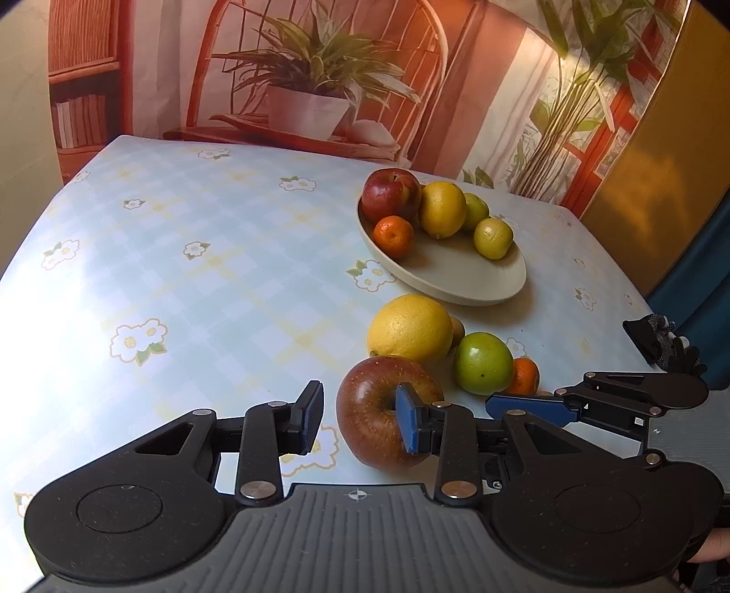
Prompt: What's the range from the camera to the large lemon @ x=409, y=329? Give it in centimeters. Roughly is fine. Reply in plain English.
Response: Around 21 cm.

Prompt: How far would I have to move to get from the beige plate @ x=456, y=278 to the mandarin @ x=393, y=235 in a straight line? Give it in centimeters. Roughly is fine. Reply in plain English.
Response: 8 cm or so.

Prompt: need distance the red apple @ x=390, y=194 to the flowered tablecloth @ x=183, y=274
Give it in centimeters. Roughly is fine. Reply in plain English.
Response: Close to 20 cm.

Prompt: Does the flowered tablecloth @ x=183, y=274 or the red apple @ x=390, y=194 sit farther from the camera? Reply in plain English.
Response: The red apple, I'd say.

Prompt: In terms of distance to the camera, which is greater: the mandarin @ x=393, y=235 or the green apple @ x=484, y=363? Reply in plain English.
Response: My answer is the mandarin.

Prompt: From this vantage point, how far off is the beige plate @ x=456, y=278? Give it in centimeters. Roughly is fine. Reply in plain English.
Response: 34 cm, roughly.

